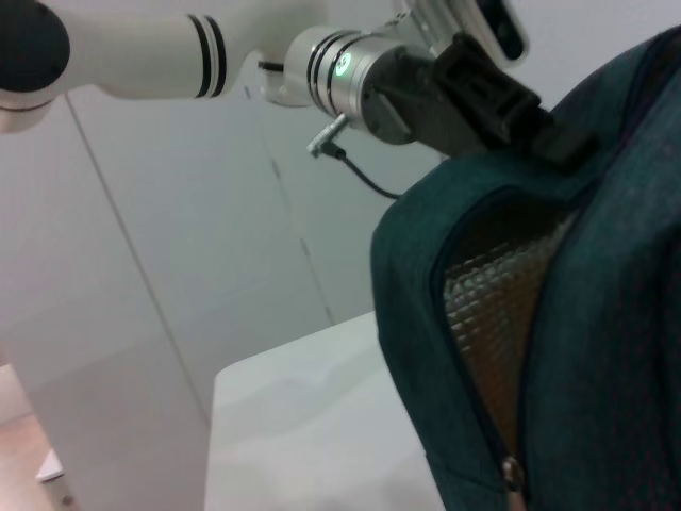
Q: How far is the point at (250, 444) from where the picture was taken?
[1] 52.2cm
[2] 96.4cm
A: 1
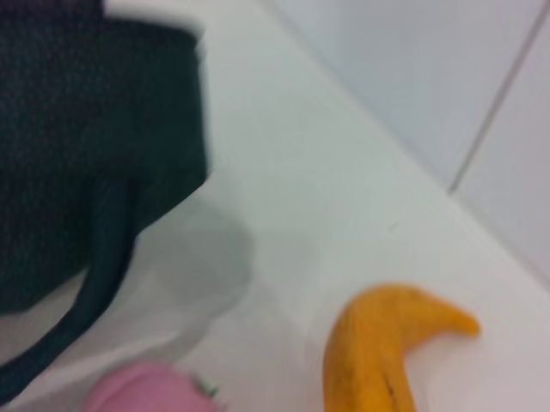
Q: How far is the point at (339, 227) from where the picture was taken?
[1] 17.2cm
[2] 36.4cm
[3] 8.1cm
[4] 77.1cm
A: 2
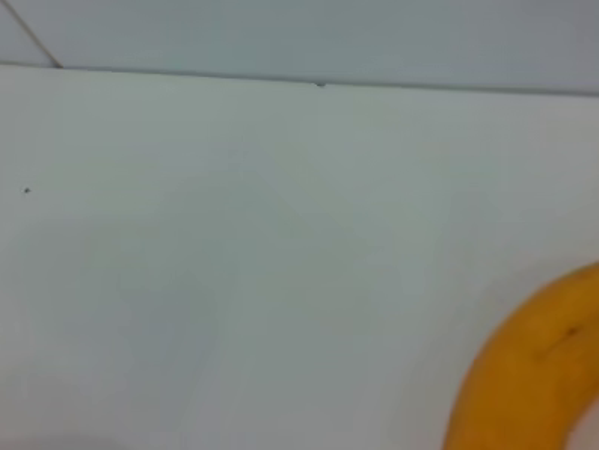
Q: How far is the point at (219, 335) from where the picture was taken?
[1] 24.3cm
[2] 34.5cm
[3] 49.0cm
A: 2
